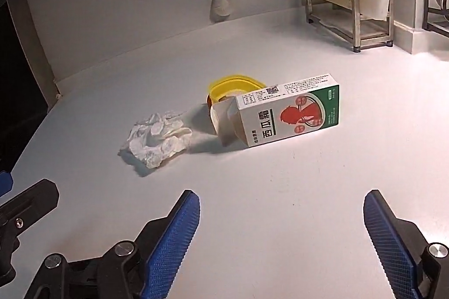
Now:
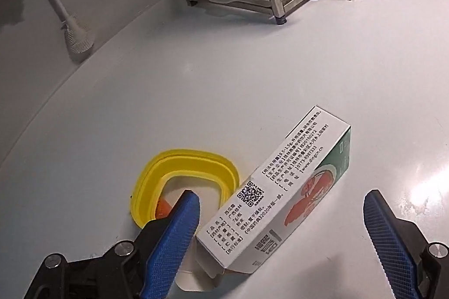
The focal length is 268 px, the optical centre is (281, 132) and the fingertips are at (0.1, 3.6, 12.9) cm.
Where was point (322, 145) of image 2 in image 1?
[319, 85]
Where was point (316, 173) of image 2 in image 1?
[308, 95]
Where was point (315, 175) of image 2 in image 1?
[307, 97]
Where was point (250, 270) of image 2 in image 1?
[249, 142]
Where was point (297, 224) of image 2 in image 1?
[290, 133]
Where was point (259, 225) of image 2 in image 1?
[267, 101]
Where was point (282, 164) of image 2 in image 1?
[295, 85]
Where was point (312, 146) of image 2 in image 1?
[313, 84]
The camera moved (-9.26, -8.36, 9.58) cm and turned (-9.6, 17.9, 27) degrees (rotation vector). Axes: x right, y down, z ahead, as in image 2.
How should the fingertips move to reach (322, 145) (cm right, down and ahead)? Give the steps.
Same point in image 1: (319, 85)
Lens distortion: small
Without the rotation = (319, 85) rotated by (9.6, -17.9, -27) degrees = (199, 44)
Shift in x = 199 - 322 = -123 px
Pixels from centre = 199 - 281 = -82 px
Depth = (focal length * move right - pixels from centre * move ahead) / shift = (268 * (-9.26) - (-82) * 9.58) / (-123) = (-2481.68 - (-785.56)) / (-123) = -1696.12 / (-123) = 13.8 cm
Right of the camera = (x - centre x) * depth / focal length = (322 - 281) * 13.8 / 268 = 2.1 cm
Down from the camera = (y - centre y) * depth / focal length = (145 - 132) * 13.8 / 268 = 0.7 cm
From the fingertips = (right, down, depth) - fingertips = (2.1, 0.7, 13.8) - (0.1, 3.6, 12.9) = (2.0, -2.9, 0.9) cm
If I closed now, would that point be between the fingertips? no
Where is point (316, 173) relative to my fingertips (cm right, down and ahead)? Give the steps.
Same point in image 1: (308, 95)
Lens distortion: small
Without the rotation = (308, 95) rotated by (9.6, -17.9, -27) degrees = (193, 59)
Shift in x = 193 - 316 = -123 px
Pixels from centre = 193 - 281 = -88 px
Depth = (focal length * move right - pixels from centre * move ahead) / shift = (268 * (-9.26) - (-88) * 9.58) / (-123) = (-2481.68 - (-843.04)) / (-123) = -1638.64 / (-123) = 13.3 cm
Right of the camera = (x - centre x) * depth / focal length = (316 - 281) * 13.3 / 268 = 1.7 cm
Down from the camera = (y - centre y) * depth / focal length = (173 - 132) * 13.3 / 268 = 2.0 cm
From the fingertips = (right, down, depth) - fingertips = (1.7, 2.0, 13.3) - (0.1, 3.6, 12.9) = (1.6, -1.6, 0.4) cm
If I closed now, would that point be between the fingertips? maybe
